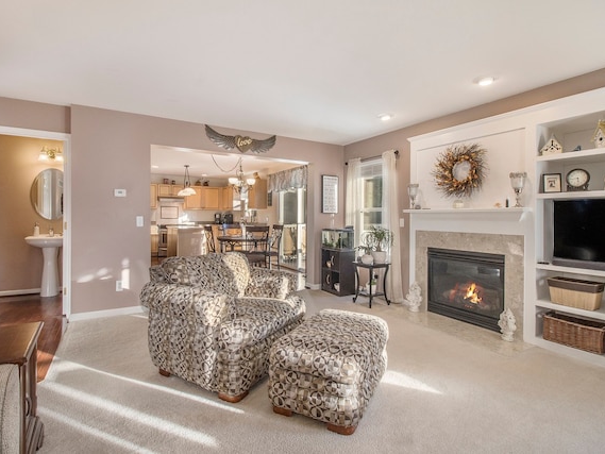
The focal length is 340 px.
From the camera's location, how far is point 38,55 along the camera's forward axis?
276 centimetres

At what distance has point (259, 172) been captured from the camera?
8.96 m

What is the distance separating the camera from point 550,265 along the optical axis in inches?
125

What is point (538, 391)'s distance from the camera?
235 cm

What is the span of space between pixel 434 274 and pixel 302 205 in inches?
151

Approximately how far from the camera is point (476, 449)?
5.75 feet

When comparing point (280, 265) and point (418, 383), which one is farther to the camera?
point (280, 265)

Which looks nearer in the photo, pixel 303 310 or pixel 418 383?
pixel 418 383

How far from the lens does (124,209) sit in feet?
13.8

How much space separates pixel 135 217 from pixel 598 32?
15.4 feet

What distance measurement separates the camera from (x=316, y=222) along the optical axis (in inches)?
223

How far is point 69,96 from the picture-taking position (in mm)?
3643

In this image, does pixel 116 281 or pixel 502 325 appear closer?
pixel 502 325

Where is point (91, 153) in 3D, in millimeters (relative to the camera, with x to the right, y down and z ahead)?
(-2450, -855, 3985)

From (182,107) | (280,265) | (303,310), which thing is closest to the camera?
(303,310)

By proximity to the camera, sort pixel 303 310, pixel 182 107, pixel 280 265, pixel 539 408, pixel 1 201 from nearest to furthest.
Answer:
pixel 539 408 → pixel 303 310 → pixel 182 107 → pixel 1 201 → pixel 280 265

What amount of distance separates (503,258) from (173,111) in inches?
160

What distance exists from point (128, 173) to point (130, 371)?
250cm

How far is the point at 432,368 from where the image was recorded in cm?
271

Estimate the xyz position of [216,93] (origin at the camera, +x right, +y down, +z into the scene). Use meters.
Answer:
(-0.89, -1.38, 3.52)

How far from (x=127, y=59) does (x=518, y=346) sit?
429 cm

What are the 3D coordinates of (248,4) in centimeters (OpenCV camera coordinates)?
(-33, -135, 208)

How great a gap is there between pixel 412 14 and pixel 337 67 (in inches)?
33.6
